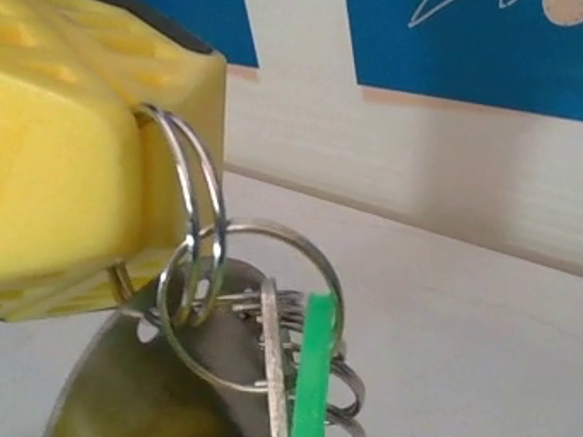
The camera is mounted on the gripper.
1. How far away does the key @ 306,395 sit from the point where this was shot (cm)?
Its depth is about 6.6 centimeters.
2. In the actual world, the key @ 306,395 is how far from point 558,244 (cm)?
It's about 54.5 centimeters.
3. How long would a straight line from point 578,318 to point 421,120 be (cm)?
About 21.0 centimeters apart.
4. Point 365,371 closer than point 270,14? (Y/N)
Y
5. What is the depth value of point 383,134 (cm)?
About 62.7 centimeters.
6. What's the distance from my viewpoint to point 558,244 (cm)?
Maybe 56.3 centimeters.
7. What's the distance from my viewpoint to point 421,120 (cm)?
59.0 centimeters or so.
8. Check whether the distance from the camera to point 76,70 is below 10 centimeters. (Y/N)
Y
